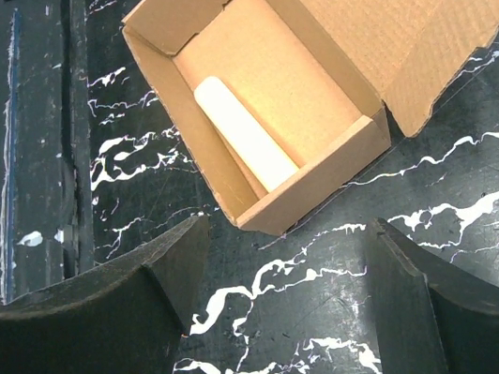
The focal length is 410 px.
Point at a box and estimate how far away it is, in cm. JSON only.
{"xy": [335, 33], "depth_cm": 21.4}
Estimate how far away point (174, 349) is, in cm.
11.4
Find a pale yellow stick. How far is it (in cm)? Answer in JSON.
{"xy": [266, 159], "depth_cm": 25.9}
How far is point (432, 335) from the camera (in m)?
0.075
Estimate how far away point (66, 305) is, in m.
0.070
